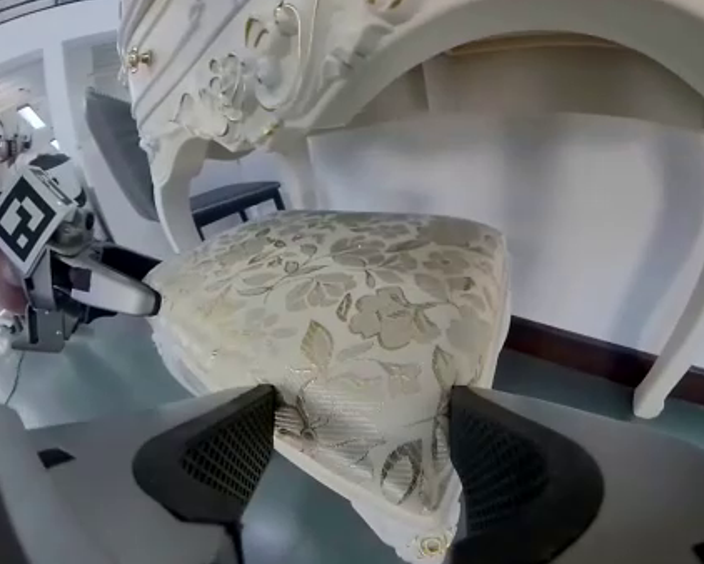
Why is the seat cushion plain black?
It isn't plain black; it is cream with a floral pattern.
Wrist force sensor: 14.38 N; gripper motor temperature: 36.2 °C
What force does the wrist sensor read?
14.38 N
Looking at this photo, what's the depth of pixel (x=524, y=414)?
Approximately 2.2 inches
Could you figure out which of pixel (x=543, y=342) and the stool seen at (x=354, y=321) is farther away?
Pixel (x=543, y=342)
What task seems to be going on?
Two robot grippers seem to be moving a cushioned seat by a white table.
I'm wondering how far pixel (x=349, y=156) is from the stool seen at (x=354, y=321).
Approximately 23.9 inches
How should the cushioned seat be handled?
Grip it firmly but gently at the edges so the patterned fabric and carved trim aren't damaged.
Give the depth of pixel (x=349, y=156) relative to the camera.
Approximately 23.9 inches
